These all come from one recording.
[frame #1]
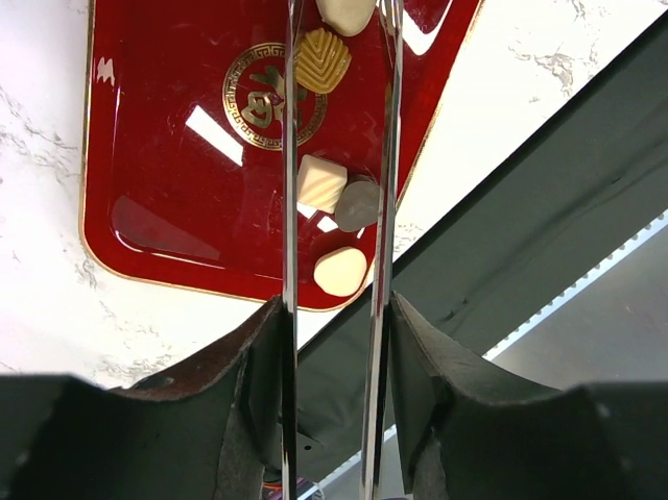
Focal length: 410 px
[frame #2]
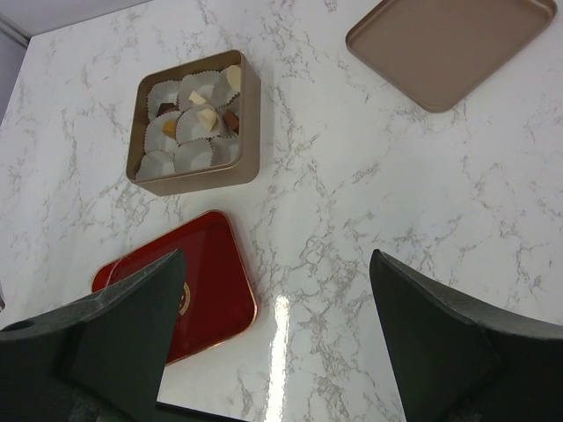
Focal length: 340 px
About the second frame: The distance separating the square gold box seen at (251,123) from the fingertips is 34.9 centimetres.
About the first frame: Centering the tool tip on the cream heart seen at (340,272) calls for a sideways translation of 0.2 centimetres to the right.
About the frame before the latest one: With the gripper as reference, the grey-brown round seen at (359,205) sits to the right.
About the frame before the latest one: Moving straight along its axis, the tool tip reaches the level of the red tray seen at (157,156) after 10.3 centimetres.
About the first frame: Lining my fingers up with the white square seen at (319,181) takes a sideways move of 0.9 centimetres to the left.
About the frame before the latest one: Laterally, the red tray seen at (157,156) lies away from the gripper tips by 9.9 centimetres to the left.
